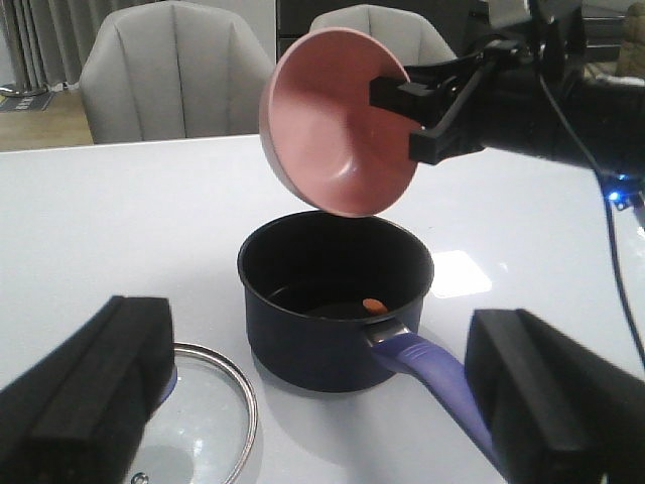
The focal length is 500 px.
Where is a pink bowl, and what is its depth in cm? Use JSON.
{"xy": [335, 148], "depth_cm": 38.8}
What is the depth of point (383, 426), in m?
0.390
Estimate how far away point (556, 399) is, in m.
0.082
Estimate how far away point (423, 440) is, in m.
0.380
